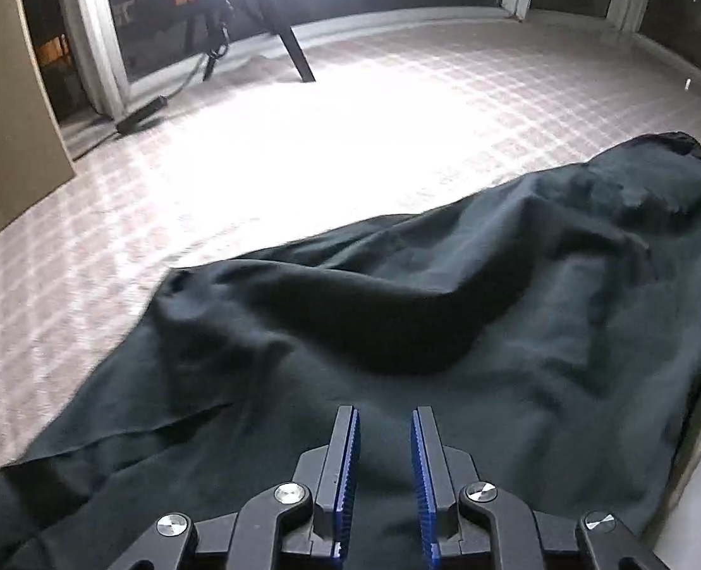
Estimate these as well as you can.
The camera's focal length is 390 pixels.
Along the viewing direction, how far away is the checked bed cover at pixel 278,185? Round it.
Depth: 0.33 m.
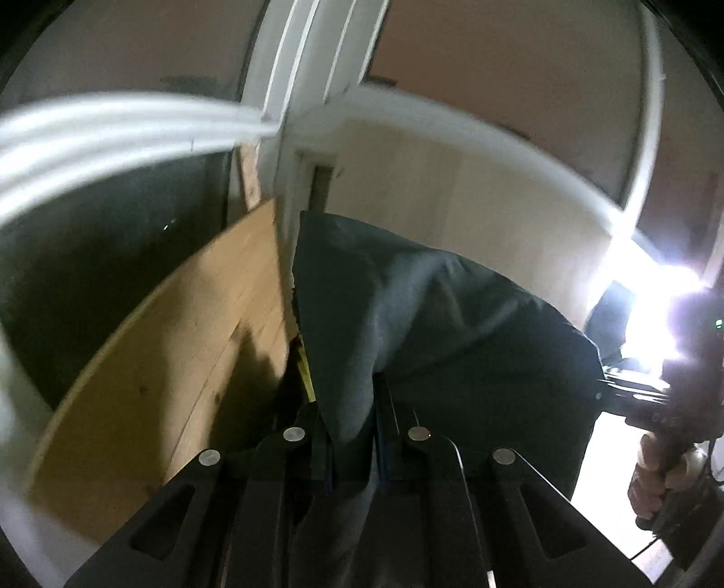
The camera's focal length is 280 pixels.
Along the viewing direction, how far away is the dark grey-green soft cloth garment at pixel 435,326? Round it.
Depth: 0.16 m.
